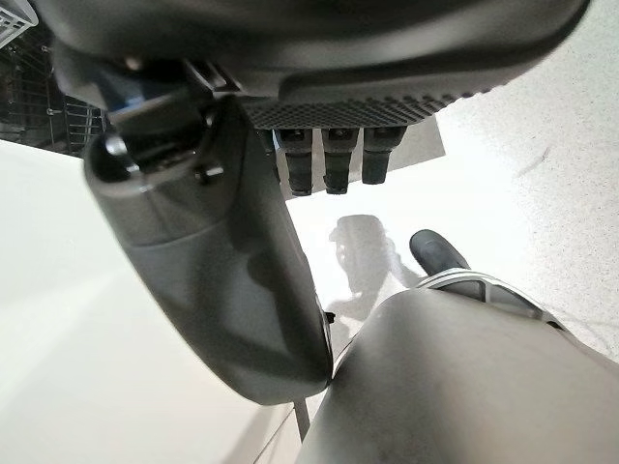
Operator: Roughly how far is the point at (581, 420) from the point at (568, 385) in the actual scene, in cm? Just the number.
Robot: 1.4
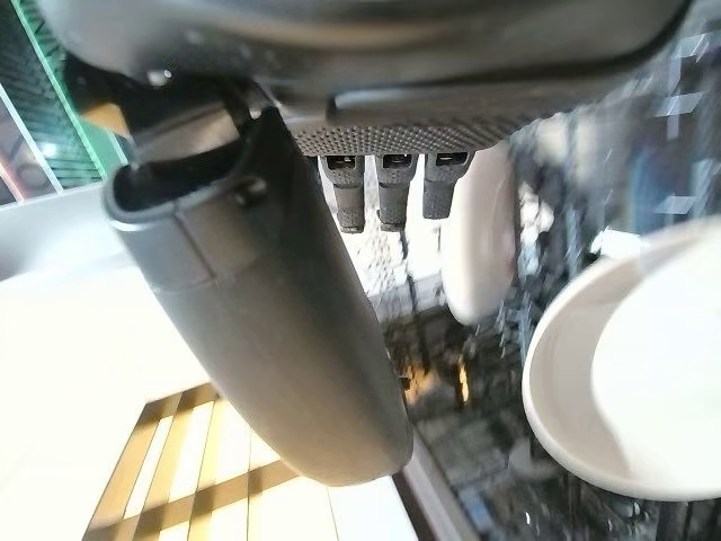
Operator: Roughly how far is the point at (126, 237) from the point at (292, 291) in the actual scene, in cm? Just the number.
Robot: 2.7
